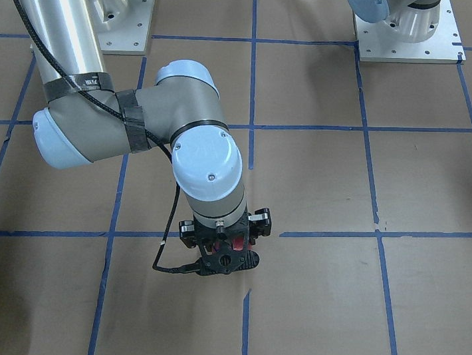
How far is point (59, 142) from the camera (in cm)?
54.1
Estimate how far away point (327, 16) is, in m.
1.144
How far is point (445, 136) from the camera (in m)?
0.984
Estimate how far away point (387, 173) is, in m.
0.934
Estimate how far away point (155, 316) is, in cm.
77.3
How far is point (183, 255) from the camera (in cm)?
82.9
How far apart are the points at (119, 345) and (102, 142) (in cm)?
37.5
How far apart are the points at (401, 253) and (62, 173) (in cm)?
66.4
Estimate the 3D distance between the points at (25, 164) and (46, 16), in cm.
47.0
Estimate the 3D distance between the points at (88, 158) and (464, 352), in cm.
65.5
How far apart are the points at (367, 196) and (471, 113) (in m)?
0.322
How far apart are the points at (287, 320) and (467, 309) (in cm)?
31.2
